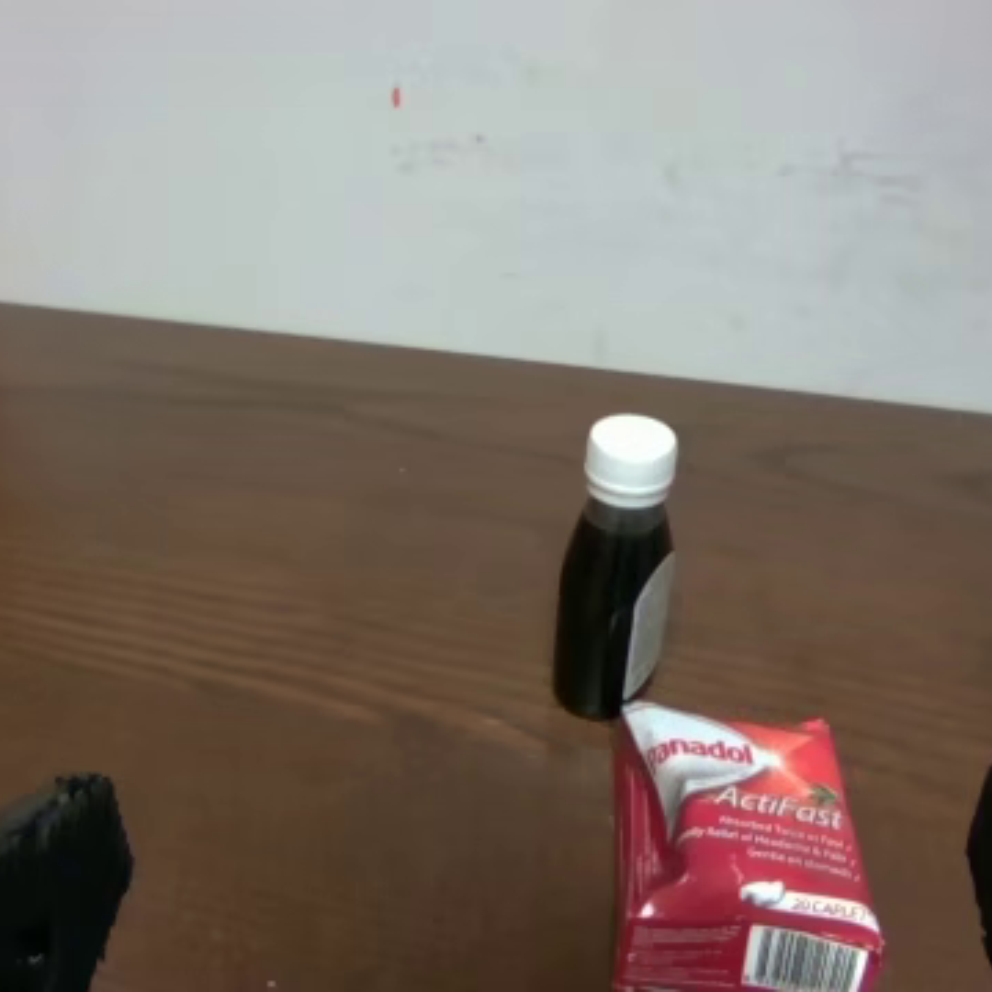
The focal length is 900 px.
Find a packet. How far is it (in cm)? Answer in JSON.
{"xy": [745, 894], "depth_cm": 23.7}
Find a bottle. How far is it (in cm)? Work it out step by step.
Position in the image: (615, 582)
Edges: (565, 559), (672, 576)
Size in the image = sqrt((672 - 565)**2 + (576 - 559)**2) = 108 px
True size ~ 3.8 cm
Distance from the camera = focal length * true size / size in the image = 900 * 3.8 / 108 = 31.7 cm
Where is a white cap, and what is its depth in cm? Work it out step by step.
Position in the image: (635, 445)
Edges: (631, 414), (631, 505)
Size in the image = 505 - 414 = 91 px
True size ~ 3.1 cm
Distance from the camera = focal length * true size / size in the image = 900 * 3.1 / 91 = 30.7 cm
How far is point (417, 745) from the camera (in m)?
0.326
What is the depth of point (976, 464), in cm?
52.8
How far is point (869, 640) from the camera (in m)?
0.387
